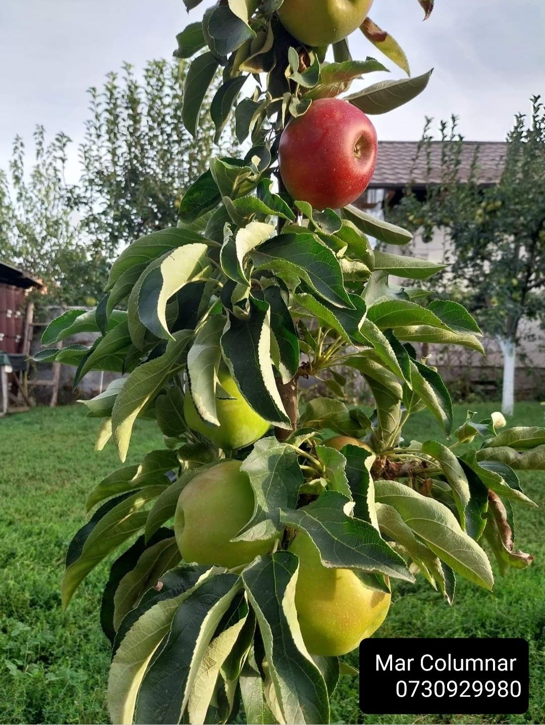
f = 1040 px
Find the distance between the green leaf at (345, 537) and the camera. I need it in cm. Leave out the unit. 64.0
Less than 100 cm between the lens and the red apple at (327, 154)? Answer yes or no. yes
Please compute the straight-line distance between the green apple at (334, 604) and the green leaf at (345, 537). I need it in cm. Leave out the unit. 7.6
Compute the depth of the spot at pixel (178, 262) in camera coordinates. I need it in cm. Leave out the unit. 68.3
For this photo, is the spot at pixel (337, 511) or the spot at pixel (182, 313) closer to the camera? spot at pixel (337, 511)
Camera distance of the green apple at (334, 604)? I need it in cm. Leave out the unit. 69.4
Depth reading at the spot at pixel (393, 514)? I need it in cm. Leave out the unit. 72.9
